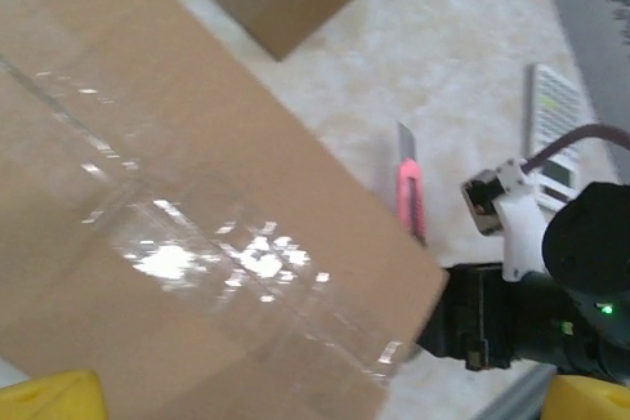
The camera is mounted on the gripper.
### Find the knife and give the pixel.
(410, 195)

